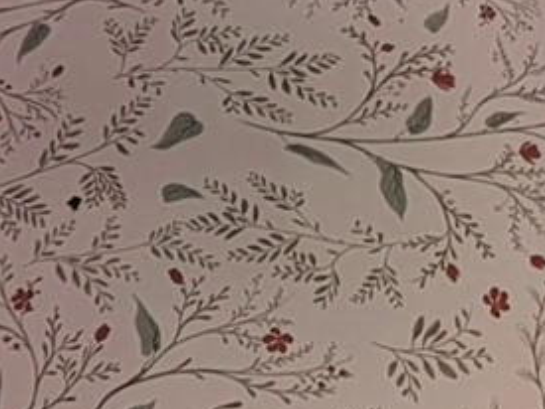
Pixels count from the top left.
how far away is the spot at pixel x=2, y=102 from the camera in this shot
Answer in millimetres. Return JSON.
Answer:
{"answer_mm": 391}
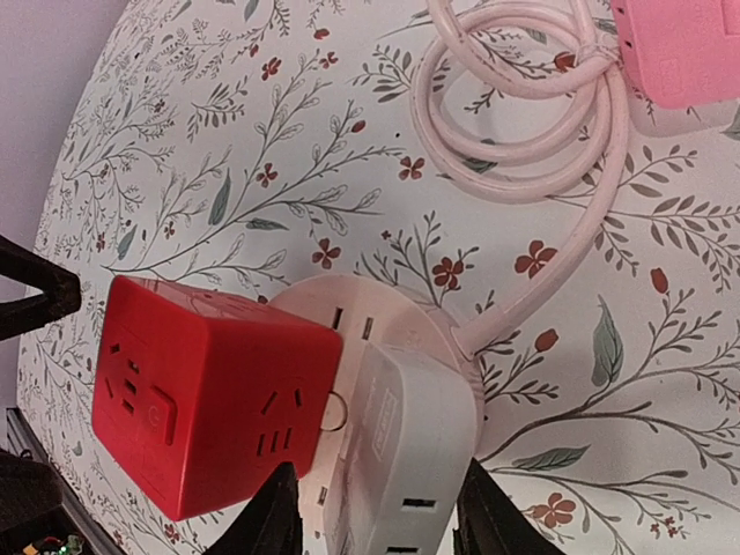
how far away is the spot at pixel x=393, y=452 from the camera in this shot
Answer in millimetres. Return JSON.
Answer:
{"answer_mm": 71}
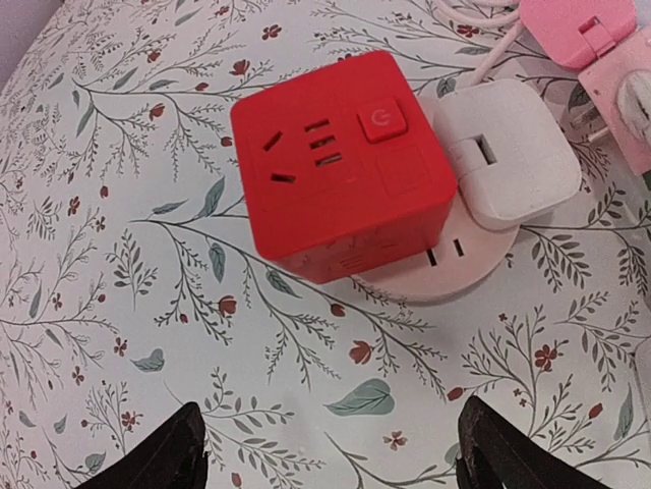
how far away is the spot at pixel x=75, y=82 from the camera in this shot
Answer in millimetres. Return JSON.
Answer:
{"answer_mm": 283}
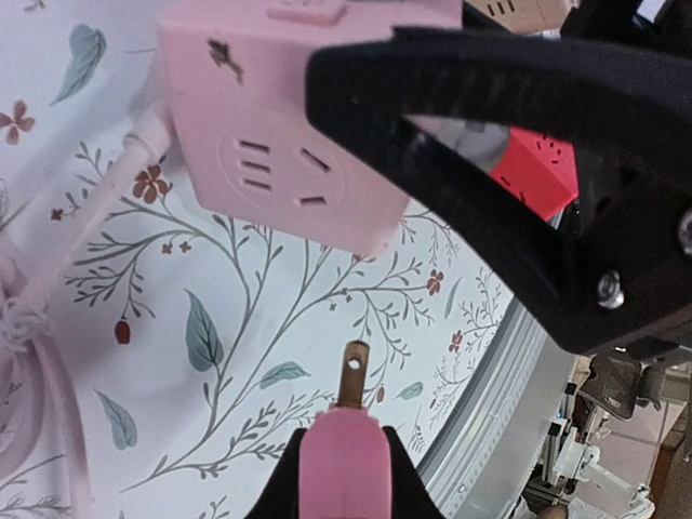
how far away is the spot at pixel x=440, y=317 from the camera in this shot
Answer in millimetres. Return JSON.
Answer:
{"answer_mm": 240}
